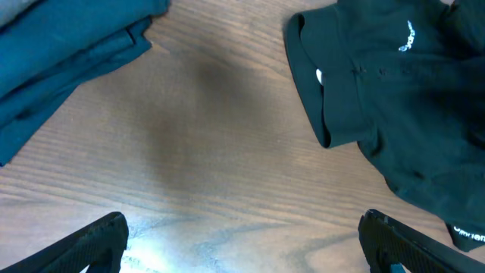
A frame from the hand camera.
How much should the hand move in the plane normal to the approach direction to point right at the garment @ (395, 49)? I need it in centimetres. It's 22.7 cm right and 2.8 cm up in the gripper's frame.
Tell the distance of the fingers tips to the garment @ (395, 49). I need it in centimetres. Approximately 39.1 cm.
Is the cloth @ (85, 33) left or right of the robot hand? Left, that's it.
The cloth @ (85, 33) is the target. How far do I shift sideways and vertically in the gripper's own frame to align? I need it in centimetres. Aligning the claw with the cloth @ (85, 33) in the gripper frame takes 14.4 cm left and 5.9 cm up.
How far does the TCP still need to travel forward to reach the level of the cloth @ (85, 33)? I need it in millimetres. 169 mm forward.
